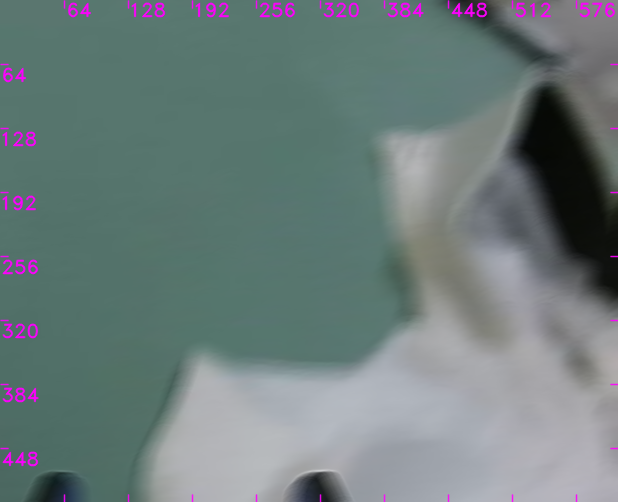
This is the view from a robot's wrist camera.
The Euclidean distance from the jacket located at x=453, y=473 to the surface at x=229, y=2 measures 36.4 cm.
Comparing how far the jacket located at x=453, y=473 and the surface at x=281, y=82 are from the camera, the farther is the surface at x=281, y=82.
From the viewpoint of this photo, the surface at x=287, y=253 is 23.6 cm away.
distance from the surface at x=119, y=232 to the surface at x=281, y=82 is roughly 19.3 cm
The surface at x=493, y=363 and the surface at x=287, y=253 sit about 10.6 cm from each other.
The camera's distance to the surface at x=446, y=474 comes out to 19.2 cm.
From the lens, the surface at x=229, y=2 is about 41.0 cm away.
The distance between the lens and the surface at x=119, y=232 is 19.5 cm.
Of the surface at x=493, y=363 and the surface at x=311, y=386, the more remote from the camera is the surface at x=493, y=363.
